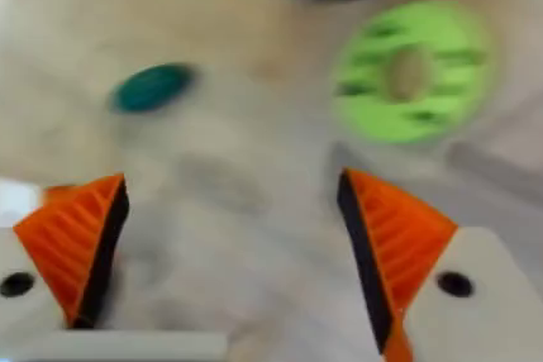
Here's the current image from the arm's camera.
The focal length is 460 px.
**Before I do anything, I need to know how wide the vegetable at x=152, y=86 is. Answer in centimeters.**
Somewhere near 3.8 cm.

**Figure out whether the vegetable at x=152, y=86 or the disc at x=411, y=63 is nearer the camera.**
That would be the disc.

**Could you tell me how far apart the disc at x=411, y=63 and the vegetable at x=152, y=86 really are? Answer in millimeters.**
It comes to 218 mm.

